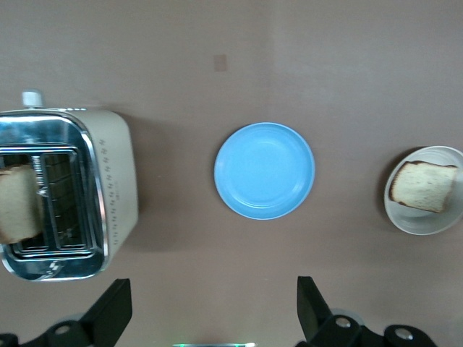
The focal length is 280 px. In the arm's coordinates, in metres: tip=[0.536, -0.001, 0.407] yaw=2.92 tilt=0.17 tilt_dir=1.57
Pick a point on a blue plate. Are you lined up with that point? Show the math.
Blue plate: pixel (264, 170)
Where the gripper would land: (220, 156)
Gap right in the image ≈ 0.089 m
Gap up in the image ≈ -0.032 m
Image right, in the arm's axes = (cos(yaw), sin(yaw)) = (cos(2.92), sin(2.92)) = (-0.976, 0.220)
Image up, in the arm's axes = (-sin(yaw), cos(yaw)) = (-0.220, -0.976)
Move = gap right × image right + gap up × image up = 0.089 × (-0.976, 0.220) + (-0.032) × (-0.220, -0.976) = (-0.080, 0.051) m
Goal = tip + move = (0.536, -0.001) + (-0.080, 0.051) = (0.456, 0.050) m
Distance to move = √((-0.080)² + 0.051²) = 0.095 m
Lined up (within 0.02 m)? 0.095 ≥ 0.02, so no
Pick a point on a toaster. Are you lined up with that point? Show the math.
Toaster: pixel (77, 152)
Where the gripper would land: (220, 156)
Gap right in the image ≈ -0.187 m
Gap up in the image ≈ 0.043 m
Image right, in the arm's axes = (cos(yaw), sin(yaw)) = (cos(2.92), sin(2.92)) = (-0.976, 0.220)
Image up, in the arm's axes = (-sin(yaw), cos(yaw)) = (-0.220, -0.976)
Move = gap right × image right + gap up × image up = -0.187 × (-0.976, 0.220) + 0.043 × (-0.220, -0.976) = (0.173, -0.083) m
Goal = tip + move = (0.536, -0.001) + (0.173, -0.083) = (0.709, -0.084) m
Distance to move = √(0.173² + (-0.083)²) = 0.192 m
Lined up (within 0.02 m)? 0.192 ≥ 0.02, so no
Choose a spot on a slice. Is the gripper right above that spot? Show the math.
Slice: pixel (19, 207)
Where the gripper would land: (220, 156)
Gap right in the image ≈ -0.268 m
Gap up in the image ≈ -0.029 m
Image right, in the arm's axes = (cos(yaw), sin(yaw)) = (cos(2.92), sin(2.92)) = (-0.976, 0.220)
Image up, in the arm's axes = (-sin(yaw), cos(yaw)) = (-0.220, -0.976)
Move = gap right × image right + gap up × image up = -0.268 × (-0.976, 0.220) + (-0.029) × (-0.220, -0.976) = (0.268, -0.031) m
Goal = tip + move = (0.536, -0.001) + (0.268, -0.031) = (0.804, -0.032) m
Distance to move = √(0.268² + (-0.031)²) = 0.270 m
Lined up (within 0.02 m)? 0.270 ≥ 0.02, so no
